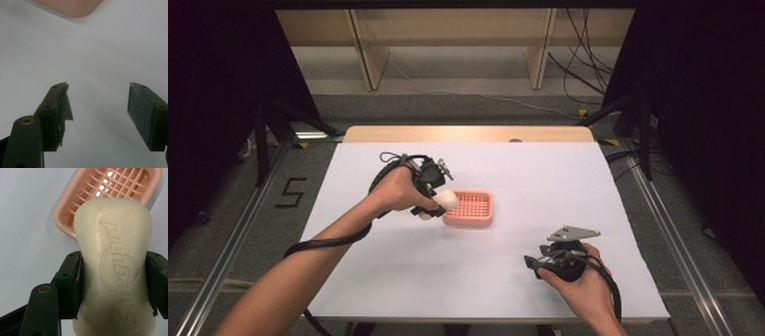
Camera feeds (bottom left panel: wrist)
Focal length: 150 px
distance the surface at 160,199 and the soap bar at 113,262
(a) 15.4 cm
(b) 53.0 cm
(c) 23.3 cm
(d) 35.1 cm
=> a
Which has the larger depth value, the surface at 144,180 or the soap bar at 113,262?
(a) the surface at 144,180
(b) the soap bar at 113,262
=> a
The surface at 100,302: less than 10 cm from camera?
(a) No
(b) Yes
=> b
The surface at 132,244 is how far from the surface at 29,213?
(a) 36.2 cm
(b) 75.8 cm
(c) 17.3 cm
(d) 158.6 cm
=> c
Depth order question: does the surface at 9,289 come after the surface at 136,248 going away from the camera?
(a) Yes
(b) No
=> a
